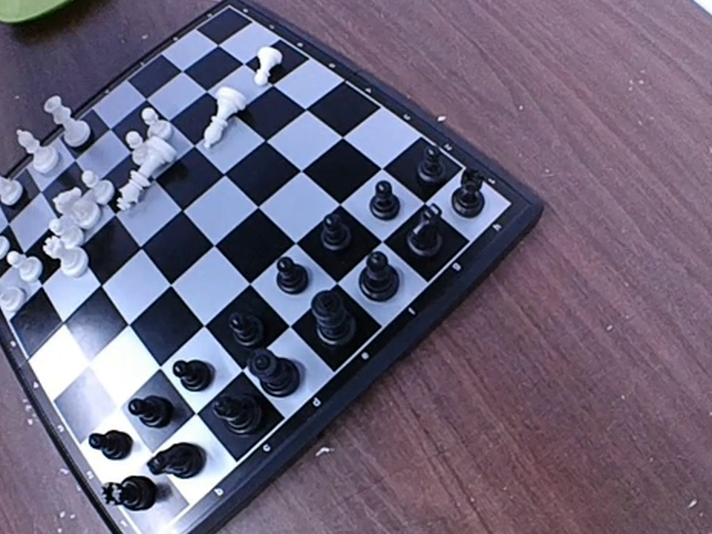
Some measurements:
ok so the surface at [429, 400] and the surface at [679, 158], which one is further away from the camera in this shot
The surface at [679, 158]
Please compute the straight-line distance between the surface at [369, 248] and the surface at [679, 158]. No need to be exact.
215 millimeters
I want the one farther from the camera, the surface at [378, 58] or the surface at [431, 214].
The surface at [378, 58]
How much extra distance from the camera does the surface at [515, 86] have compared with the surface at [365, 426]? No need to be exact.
74 millimeters
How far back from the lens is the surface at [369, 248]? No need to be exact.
264 millimeters
